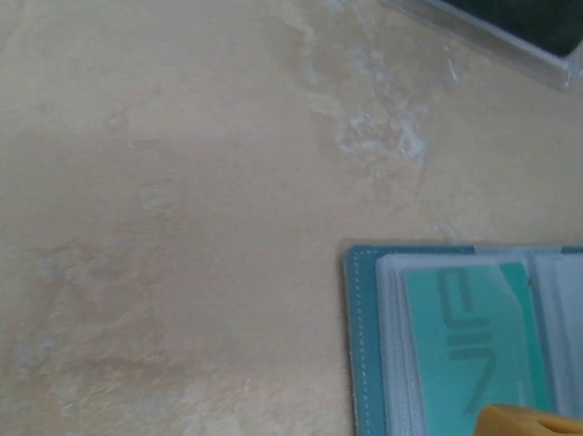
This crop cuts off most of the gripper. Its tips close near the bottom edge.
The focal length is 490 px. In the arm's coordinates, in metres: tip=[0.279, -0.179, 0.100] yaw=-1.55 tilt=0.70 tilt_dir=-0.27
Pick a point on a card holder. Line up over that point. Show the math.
Card holder: at (373, 383)
Where the gripper would land: (171, 399)
Gap right in the image ≈ 0.074 m
Gap up in the image ≈ 0.005 m
Image right, in the arm's axes = (cos(yaw), sin(yaw)) = (cos(-1.55), sin(-1.55)) = (0.021, -1.000)
Image up, in the arm's axes = (-sin(yaw), cos(yaw)) = (1.000, 0.021)
Move = gap right × image right + gap up × image up = 0.074 × (0.021, -1.000) + 0.005 × (1.000, 0.021) = (0.007, -0.074) m
New position = tip + move = (0.279, -0.179) + (0.007, -0.074) = (0.286, -0.253) m
Length of the move = √(0.007² + (-0.074)²) = 0.074 m
Lined up to begin with (within 0.02 m)? 0.074 ≥ 0.02, so no
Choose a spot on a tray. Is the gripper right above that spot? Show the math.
Tray: at (514, 10)
Where the gripper would land: (171, 399)
Gap right in the image ≈ 0.146 m
Gap up in the image ≈ 0.167 m
Image right, in the arm's axes = (cos(yaw), sin(yaw)) = (cos(-1.55), sin(-1.55)) = (0.021, -1.000)
Image up, in the arm's axes = (-sin(yaw), cos(yaw)) = (1.000, 0.021)
Move = gap right × image right + gap up × image up = 0.146 × (0.021, -1.000) + 0.167 × (1.000, 0.021) = (0.170, -0.142) m
New position = tip + move = (0.279, -0.179) + (0.170, -0.142) = (0.449, -0.321) m
Length of the move = √(0.170² + (-0.142)²) = 0.222 m
Lined up (within 0.02 m)? 0.222 ≥ 0.02, so no
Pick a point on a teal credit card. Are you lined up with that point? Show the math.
Teal credit card: at (476, 358)
Where the gripper would land: (171, 399)
Gap right in the image ≈ 0.113 m
Gap up in the image ≈ 0.015 m
Image right, in the arm's axes = (cos(yaw), sin(yaw)) = (cos(-1.55), sin(-1.55)) = (0.021, -1.000)
Image up, in the arm's axes = (-sin(yaw), cos(yaw)) = (1.000, 0.021)
Move = gap right × image right + gap up × image up = 0.113 × (0.021, -1.000) + 0.015 × (1.000, 0.021) = (0.017, -0.113) m
New position = tip + move = (0.279, -0.179) + (0.017, -0.113) = (0.296, -0.292) m
Length of the move = √(0.017² + (-0.113)²) = 0.114 m
Lined up (within 0.02 m)? 0.114 ≥ 0.02, so no
